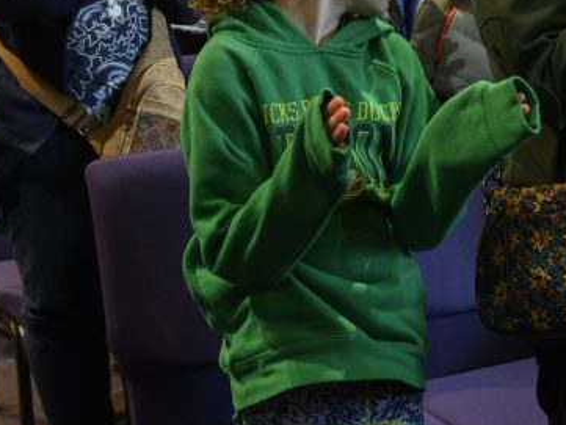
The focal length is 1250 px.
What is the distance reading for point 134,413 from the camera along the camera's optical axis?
2.09 m

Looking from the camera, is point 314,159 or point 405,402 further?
point 405,402

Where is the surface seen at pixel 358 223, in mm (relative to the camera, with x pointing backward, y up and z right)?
(-1521, -13, 92)

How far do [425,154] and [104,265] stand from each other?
79 cm

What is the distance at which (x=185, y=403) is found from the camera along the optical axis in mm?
2109

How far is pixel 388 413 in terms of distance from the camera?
155 centimetres

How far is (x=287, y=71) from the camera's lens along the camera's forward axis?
153 centimetres

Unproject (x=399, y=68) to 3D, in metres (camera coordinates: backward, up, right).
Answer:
(-1.60, 0.19, 0.15)

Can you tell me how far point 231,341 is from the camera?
1.57m

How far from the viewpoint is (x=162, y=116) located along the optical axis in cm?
238

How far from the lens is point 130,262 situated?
205cm

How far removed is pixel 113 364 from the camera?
117 inches

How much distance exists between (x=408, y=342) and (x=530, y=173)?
0.91ft

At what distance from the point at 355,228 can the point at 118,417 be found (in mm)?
1765

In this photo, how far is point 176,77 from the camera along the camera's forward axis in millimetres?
2434

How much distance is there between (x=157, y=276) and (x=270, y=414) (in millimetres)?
582

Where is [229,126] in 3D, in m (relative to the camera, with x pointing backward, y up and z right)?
(-1.49, 0.10, -0.06)

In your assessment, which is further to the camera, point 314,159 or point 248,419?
point 248,419

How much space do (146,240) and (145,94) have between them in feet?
1.39

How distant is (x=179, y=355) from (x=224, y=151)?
66cm
